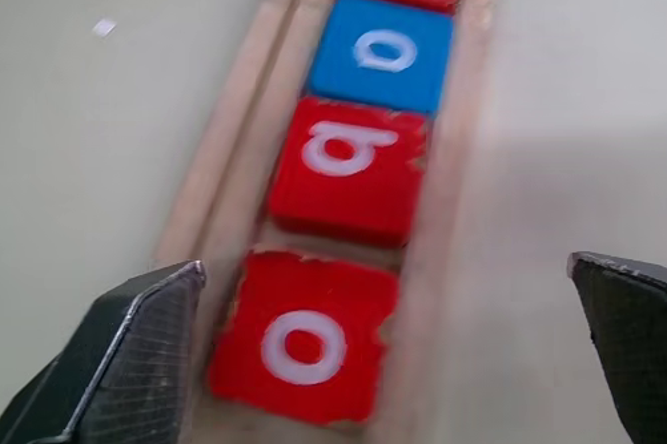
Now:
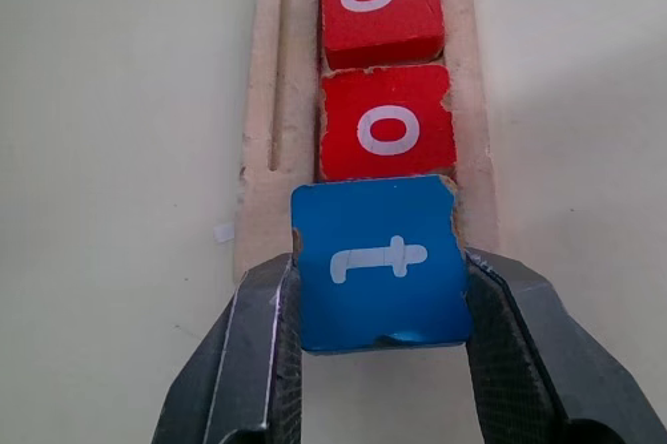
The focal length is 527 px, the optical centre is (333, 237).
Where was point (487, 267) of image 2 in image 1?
on the gripper
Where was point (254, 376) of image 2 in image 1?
on the gripper
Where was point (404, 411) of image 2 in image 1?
out of view
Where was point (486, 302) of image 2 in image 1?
on the gripper
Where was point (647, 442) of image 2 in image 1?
on the gripper
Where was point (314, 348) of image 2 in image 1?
on the gripper
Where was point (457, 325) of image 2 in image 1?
on the gripper
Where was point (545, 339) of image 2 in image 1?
on the gripper
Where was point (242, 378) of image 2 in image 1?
on the gripper
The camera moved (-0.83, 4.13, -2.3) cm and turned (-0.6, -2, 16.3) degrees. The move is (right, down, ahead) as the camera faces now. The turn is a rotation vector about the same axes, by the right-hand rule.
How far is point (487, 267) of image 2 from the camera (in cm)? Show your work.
In image 1: it moves with the camera, so can't triangulate
Estimated depth ≈ 8.6 cm
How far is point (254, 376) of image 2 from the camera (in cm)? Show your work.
In image 1: it moves with the camera, so can't triangulate
Estimated depth ≈ 6.4 cm
